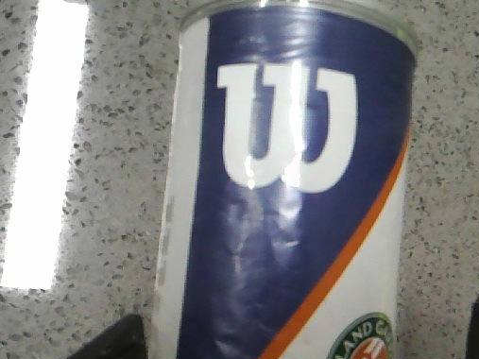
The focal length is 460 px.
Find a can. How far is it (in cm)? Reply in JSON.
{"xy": [271, 339], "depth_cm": 9.0}
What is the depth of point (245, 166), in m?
0.09
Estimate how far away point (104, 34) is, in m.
0.17
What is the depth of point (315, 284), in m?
0.09
